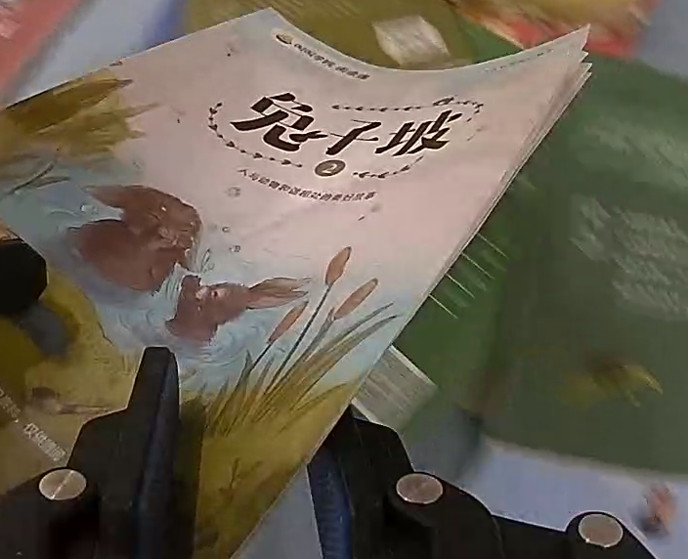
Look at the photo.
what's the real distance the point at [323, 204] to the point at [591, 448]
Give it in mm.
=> 161 millimeters
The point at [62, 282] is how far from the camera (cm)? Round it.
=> 15 centimeters
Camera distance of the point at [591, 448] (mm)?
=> 234 millimeters
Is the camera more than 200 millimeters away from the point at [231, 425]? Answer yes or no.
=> No
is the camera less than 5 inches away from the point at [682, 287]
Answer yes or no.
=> No
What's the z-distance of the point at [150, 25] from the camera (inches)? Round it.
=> 15 inches
